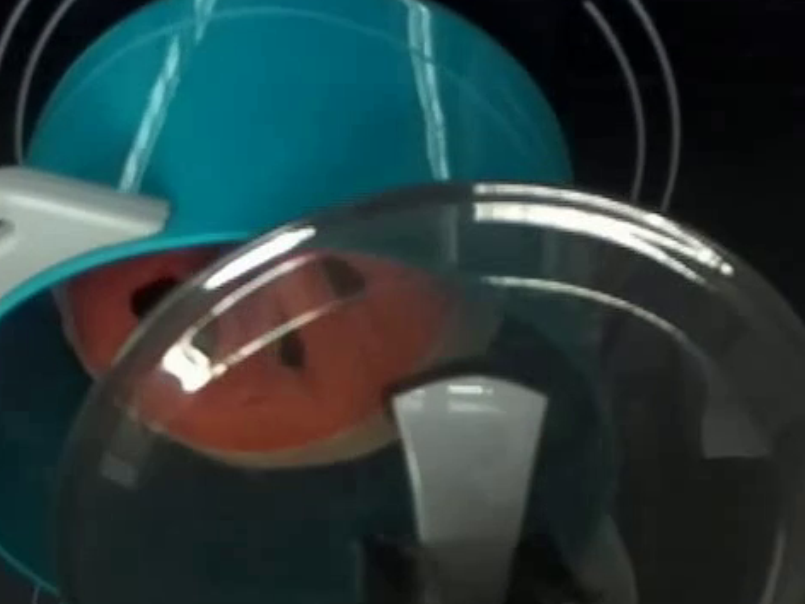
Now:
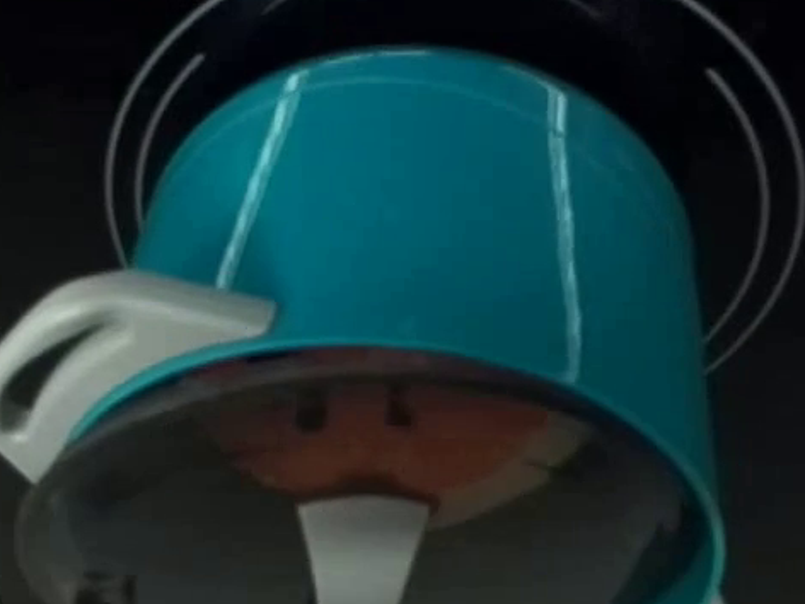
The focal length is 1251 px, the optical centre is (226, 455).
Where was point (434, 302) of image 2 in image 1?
[330, 200]
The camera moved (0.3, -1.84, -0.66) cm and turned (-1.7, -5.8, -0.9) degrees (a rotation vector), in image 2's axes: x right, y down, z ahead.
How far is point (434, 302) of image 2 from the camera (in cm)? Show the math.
In image 1: (330, 200)
Lens distortion: small
Without the rotation = (330, 200) rotated by (1.7, 5.8, 0.9) degrees = (465, 160)
Parallax in y = 160 - 302 = -142 px
Pixels from centre = 160 - 455 = -295 px
Depth = (focal length × move down - pixels from centre × move ahead) / parallax = (1251 × (-1.84) - (-295) × (-0.66)) / (-142) = (-2301.84 - 194.7) / (-142) = -2496.54 / (-142) = 17.6 cm
